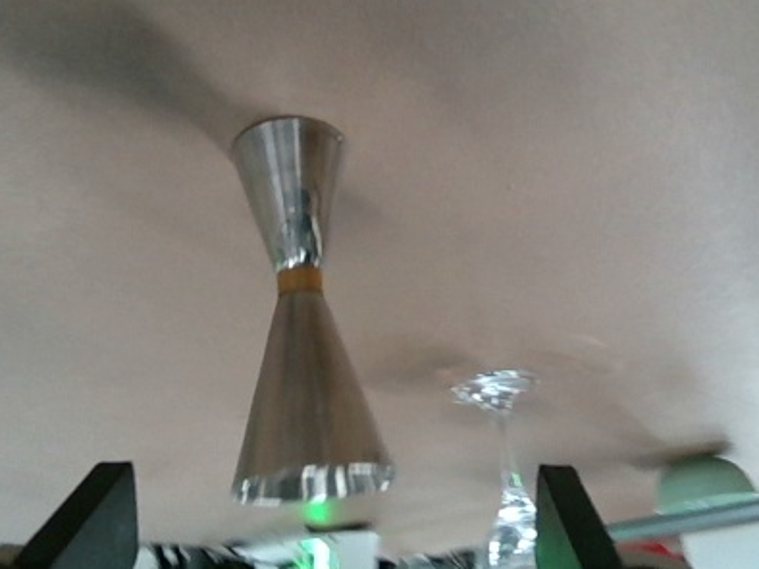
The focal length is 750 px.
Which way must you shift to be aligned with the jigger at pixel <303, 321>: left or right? left
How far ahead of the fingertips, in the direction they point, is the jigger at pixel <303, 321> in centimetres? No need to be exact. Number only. 6
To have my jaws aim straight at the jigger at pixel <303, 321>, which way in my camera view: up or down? up
